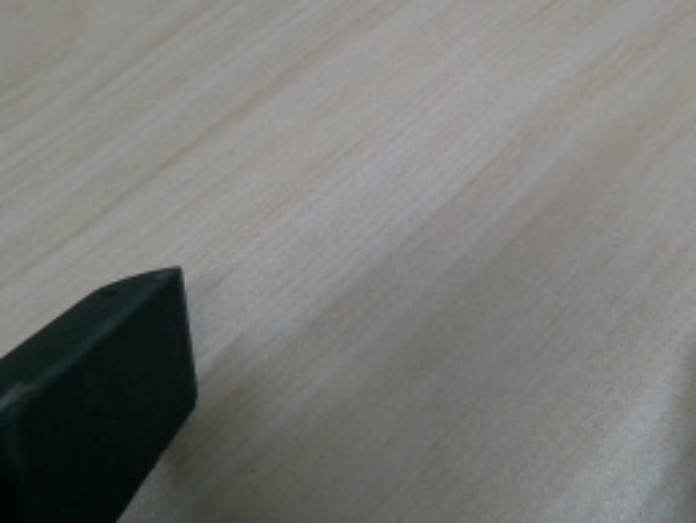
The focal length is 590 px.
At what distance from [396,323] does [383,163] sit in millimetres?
34

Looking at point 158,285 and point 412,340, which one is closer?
point 158,285

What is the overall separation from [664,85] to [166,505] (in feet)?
0.406

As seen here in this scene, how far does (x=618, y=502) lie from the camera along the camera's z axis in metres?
0.085

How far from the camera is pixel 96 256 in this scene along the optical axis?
0.380 ft

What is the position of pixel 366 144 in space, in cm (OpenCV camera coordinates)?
(0.4, -2.4, 12.0)

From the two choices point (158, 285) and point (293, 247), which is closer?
point (158, 285)

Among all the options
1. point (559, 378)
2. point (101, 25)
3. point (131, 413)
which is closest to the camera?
point (131, 413)

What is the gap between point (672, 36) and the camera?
12.3 cm

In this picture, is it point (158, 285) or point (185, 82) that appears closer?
point (158, 285)

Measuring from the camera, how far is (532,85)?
121mm

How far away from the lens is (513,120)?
118mm

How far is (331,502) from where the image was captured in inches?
3.59

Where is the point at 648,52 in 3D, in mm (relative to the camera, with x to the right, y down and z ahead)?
(67, -46, 122)

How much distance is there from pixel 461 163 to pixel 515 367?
4.2 cm

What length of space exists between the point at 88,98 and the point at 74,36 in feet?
0.067

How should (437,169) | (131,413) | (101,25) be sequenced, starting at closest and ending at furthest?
(131,413), (437,169), (101,25)

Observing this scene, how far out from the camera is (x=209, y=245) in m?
0.114

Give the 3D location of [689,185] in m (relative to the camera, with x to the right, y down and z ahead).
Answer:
(0.066, -0.015, 0.106)

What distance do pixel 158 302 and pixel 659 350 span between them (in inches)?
3.10

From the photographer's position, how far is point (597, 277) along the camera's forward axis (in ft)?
0.331

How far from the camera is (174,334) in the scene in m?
0.082
